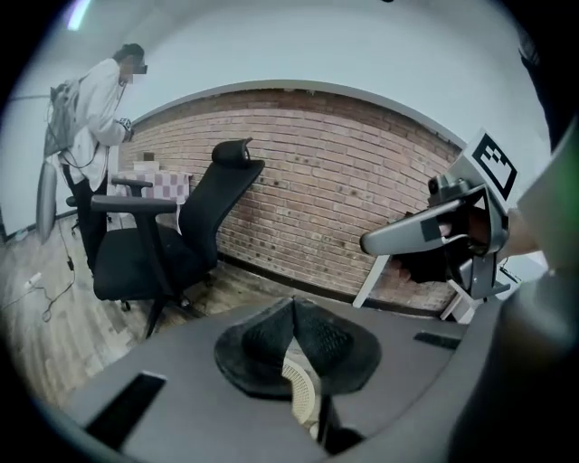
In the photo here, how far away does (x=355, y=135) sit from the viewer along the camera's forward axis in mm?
696

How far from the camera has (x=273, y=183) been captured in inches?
35.41

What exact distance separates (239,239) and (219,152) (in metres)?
0.68

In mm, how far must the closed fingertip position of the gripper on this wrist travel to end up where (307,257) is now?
920

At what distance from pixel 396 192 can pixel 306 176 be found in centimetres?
60.0

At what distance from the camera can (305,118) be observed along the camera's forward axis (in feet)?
2.38

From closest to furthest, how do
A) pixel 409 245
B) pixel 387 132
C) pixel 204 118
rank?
pixel 409 245 < pixel 387 132 < pixel 204 118

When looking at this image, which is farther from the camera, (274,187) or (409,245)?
(274,187)

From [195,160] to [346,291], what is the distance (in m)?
1.71

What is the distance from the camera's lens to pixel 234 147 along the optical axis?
24.80 inches

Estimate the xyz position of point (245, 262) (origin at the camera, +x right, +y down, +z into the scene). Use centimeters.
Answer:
(-40.1, 29.0, 114.7)

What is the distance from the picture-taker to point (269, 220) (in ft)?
3.24

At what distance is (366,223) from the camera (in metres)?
0.84

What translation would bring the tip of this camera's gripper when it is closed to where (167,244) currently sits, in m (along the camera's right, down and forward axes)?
(-0.648, 0.024, 0.454)

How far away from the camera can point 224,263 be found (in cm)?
118.6

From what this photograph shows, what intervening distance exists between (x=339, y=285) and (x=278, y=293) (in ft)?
1.63

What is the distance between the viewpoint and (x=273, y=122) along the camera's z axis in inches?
30.40

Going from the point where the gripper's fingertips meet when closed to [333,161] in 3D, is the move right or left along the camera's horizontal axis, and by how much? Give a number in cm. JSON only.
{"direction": "right", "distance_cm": 25.3}

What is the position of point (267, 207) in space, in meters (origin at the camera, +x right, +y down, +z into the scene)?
(-0.172, -0.159, 0.962)

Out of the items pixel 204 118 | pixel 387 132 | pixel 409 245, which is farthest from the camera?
pixel 204 118

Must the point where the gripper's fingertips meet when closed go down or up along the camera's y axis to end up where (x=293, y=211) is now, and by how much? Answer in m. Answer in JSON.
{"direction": "up", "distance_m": 0.181}

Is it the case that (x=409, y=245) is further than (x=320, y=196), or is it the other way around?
(x=320, y=196)

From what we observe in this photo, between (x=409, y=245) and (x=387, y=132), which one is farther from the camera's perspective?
(x=387, y=132)

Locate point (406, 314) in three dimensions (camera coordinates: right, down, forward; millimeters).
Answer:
(1093, 804, 940)

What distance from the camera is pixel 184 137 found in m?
0.93

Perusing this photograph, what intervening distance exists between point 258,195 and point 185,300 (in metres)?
0.80

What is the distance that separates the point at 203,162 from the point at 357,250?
1411 millimetres
